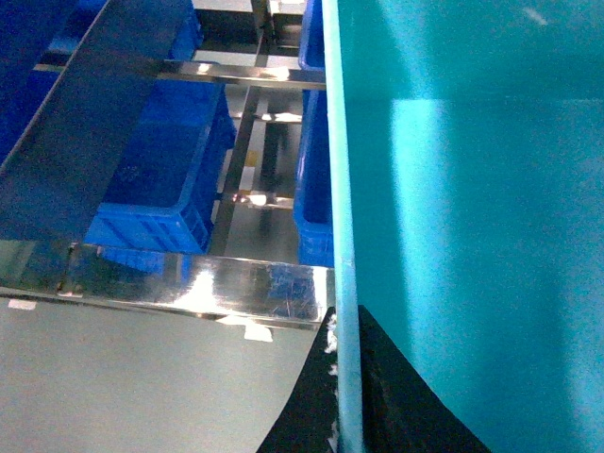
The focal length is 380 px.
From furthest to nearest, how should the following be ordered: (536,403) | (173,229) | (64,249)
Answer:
(173,229)
(64,249)
(536,403)

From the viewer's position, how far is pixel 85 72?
0.943 ft

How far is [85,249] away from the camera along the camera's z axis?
0.841 feet

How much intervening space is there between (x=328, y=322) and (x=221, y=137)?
0.645 metres

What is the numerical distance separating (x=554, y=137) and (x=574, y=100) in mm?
27

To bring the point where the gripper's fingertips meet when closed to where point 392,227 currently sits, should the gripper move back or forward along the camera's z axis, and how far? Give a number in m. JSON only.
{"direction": "forward", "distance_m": 0.086}

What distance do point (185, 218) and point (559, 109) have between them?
1.562 ft

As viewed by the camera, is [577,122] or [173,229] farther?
[173,229]

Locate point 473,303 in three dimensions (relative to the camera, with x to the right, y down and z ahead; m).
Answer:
(0.075, 0.032, 0.174)

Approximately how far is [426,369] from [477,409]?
2.8 centimetres

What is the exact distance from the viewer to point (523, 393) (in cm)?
16.5

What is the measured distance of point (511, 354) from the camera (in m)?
0.168

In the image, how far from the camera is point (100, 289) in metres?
0.246

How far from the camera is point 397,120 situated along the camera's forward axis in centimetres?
20.2

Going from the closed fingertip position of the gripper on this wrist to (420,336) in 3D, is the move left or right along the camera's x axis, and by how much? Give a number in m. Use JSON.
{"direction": "right", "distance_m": 0.040}

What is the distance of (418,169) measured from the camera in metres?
0.194

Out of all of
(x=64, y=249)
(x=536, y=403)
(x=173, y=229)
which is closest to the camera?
(x=536, y=403)

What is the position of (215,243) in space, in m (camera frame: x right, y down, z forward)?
(-0.170, 0.017, 0.690)

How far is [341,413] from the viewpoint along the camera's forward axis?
6.9 cm

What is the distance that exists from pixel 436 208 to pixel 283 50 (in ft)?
2.819

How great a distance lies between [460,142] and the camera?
202 mm

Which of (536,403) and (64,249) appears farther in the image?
(64,249)

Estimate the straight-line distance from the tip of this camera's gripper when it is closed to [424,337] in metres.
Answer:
0.083

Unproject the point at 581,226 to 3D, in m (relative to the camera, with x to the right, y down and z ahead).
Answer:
(0.137, -0.004, 0.190)

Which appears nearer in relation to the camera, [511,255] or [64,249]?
[511,255]

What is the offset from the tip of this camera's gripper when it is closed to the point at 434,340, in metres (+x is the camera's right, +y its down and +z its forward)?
(0.046, 0.024, 0.068)
